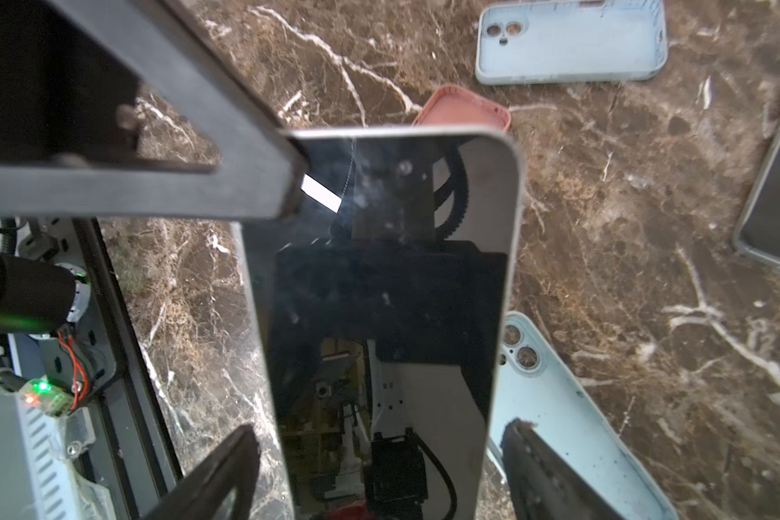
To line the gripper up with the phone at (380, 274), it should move 0 inches right and 2 inches up.
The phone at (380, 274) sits 3 inches from the camera.
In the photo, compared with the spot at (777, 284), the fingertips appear lower.
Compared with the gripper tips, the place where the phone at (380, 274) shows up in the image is higher.
